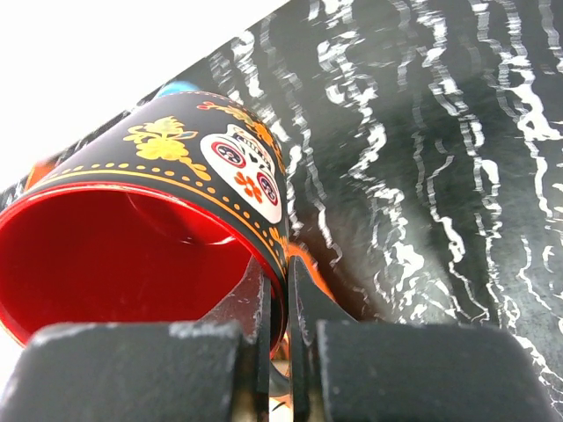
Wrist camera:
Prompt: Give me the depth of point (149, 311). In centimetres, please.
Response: 16.7

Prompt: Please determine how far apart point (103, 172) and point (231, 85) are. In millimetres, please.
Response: 425

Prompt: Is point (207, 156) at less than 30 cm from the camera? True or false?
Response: true

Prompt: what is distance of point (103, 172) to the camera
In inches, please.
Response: 3.8

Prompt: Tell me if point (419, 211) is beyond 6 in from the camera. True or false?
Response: true

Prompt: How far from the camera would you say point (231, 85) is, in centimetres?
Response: 48.5

